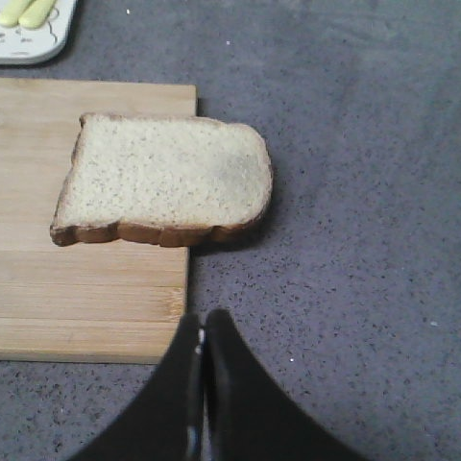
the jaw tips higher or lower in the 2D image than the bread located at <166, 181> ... lower
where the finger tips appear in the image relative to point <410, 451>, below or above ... above
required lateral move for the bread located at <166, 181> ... left
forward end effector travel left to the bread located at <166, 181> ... 8.0 inches
